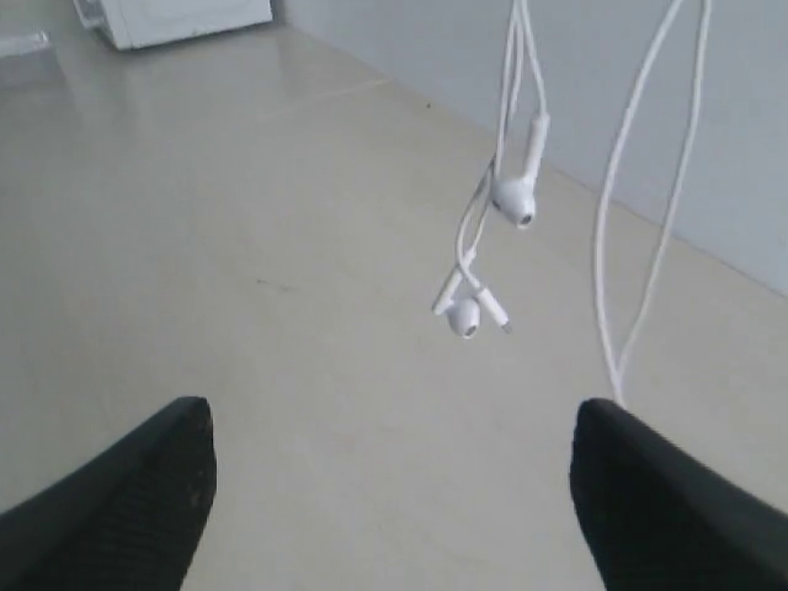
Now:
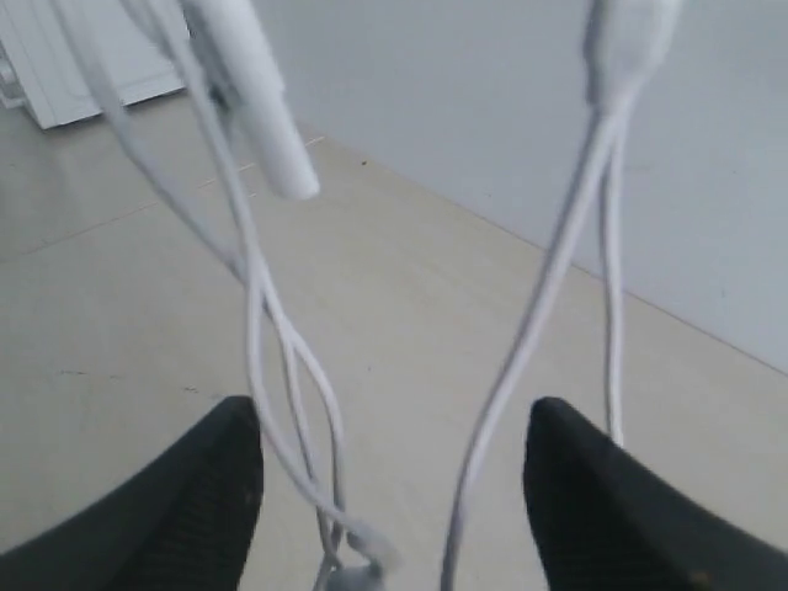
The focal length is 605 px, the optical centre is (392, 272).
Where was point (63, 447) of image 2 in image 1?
[147, 318]
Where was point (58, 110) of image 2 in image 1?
[134, 33]
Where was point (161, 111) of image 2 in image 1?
[228, 43]
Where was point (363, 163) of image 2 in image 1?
[425, 104]
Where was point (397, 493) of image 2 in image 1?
[452, 381]
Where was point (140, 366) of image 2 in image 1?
[215, 259]
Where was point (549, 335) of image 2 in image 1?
[601, 267]
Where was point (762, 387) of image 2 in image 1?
out of view
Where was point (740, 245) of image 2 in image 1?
out of view
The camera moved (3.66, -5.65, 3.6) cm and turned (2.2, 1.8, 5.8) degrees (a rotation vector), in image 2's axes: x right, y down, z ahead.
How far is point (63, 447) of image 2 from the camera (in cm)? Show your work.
Match in image 1: (147, 318)
Lens distortion: small
Corrected for the turn = (147, 318) rotated by (-2.2, -1.8, -5.8) degrees = (131, 368)
Disparity in y = 368 - 447 = -79 px
Pixels from centre = 368 - 272 = 96 px
Depth = (focal length * move down - pixels from centre * move ahead) / disparity = (605 * (-5.65) - 96 * 3.6) / (-79) = (-3418.25 - 345.6) / (-79) = -3763.85 / (-79) = 47.6 cm
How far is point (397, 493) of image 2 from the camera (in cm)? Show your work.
Match in image 1: (452, 381)
Lens distortion: small
Corrected for the turn = (452, 381) rotated by (-2.2, -1.8, -5.8) degrees = (445, 399)
Disparity in y = 399 - 493 = -94 px
Pixels from centre = 399 - 272 = 127 px
Depth = (focal length * move down - pixels from centre * move ahead) / disparity = (605 * (-5.65) - 127 * 3.6) / (-94) = (-3418.25 - 457.2) / (-94) = -3875.45 / (-94) = 41.2 cm
